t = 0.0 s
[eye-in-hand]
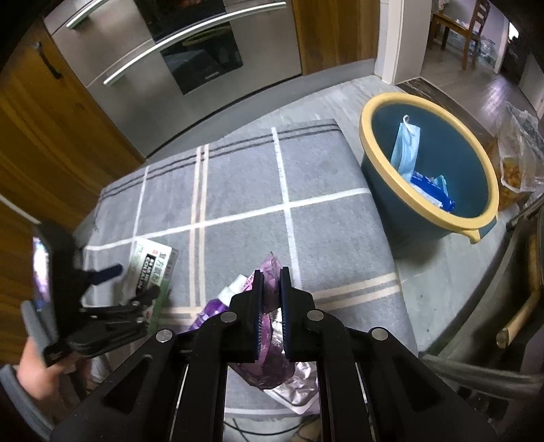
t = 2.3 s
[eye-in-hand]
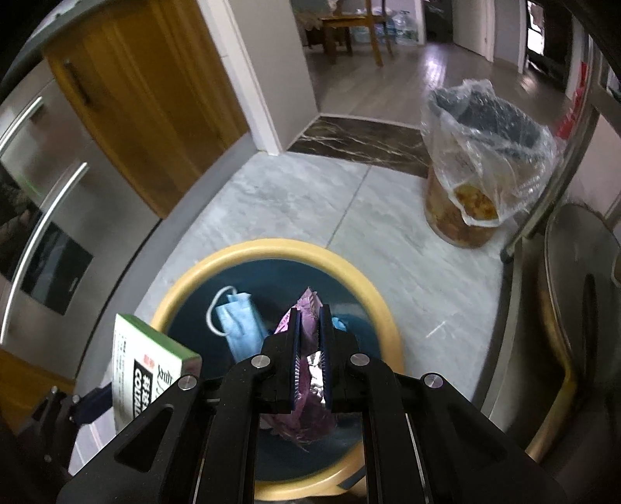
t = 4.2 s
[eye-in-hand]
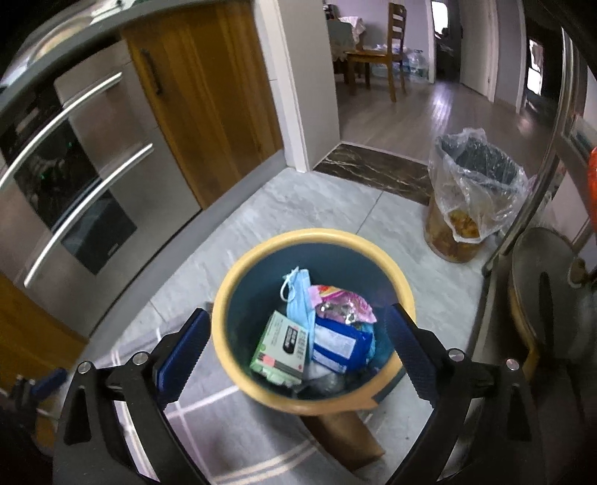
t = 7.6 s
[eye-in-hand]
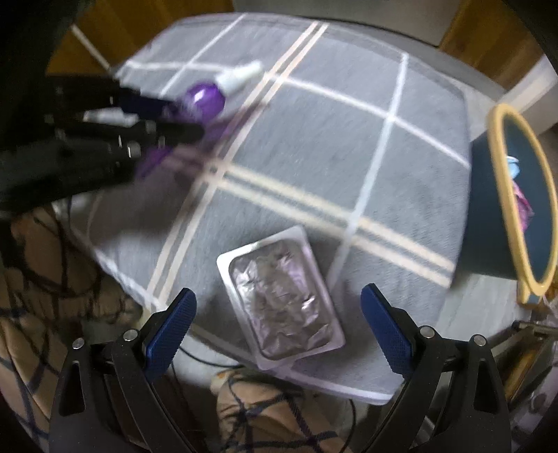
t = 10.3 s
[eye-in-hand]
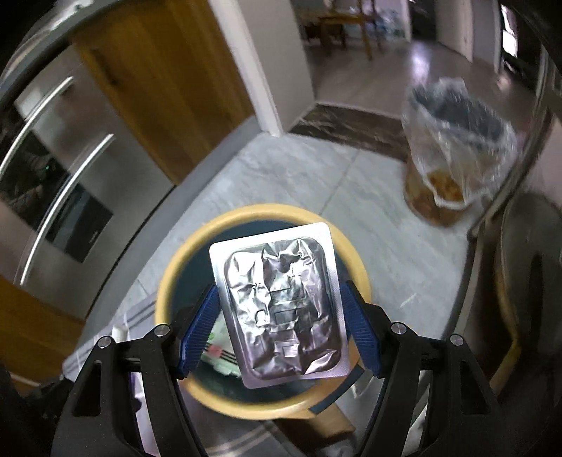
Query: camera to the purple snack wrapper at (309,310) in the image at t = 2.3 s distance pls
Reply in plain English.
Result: Around 12.1 cm.
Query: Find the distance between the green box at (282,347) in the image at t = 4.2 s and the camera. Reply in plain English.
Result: 31.6 cm from the camera.
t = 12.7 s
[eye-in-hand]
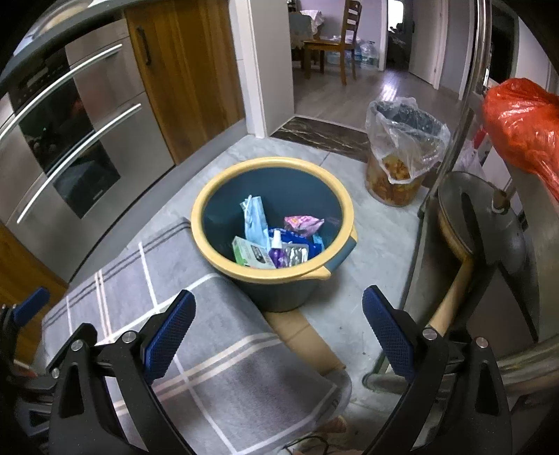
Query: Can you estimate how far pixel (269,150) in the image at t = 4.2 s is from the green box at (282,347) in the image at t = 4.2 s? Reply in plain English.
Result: Just about 74.3 cm.
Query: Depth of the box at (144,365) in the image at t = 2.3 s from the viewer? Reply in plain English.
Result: Close to 10.2 cm.
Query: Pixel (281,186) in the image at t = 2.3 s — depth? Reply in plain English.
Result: Estimated at 68.6 cm.
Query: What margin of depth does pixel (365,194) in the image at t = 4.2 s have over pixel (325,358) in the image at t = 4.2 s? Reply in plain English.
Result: Around 41.7 cm, I think.
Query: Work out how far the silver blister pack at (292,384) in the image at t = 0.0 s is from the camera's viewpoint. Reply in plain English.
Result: The camera is 16.8 cm from the silver blister pack at (292,384) in the image at t = 0.0 s.
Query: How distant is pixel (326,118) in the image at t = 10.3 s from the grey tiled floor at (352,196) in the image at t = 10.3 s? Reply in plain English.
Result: About 44.4 cm apart.
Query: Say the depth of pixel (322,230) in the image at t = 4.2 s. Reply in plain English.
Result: About 34.8 cm from the camera.
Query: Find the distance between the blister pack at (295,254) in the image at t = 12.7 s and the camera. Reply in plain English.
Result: About 42.3 cm from the camera.
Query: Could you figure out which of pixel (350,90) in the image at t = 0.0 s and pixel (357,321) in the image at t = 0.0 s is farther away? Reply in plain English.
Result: It would be pixel (350,90) in the image at t = 0.0 s.
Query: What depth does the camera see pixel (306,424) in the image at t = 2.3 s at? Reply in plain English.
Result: About 11.1 cm.
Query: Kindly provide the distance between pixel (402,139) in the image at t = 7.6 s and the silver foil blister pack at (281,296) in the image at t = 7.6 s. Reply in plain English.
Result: Somewhere around 17.5 cm.
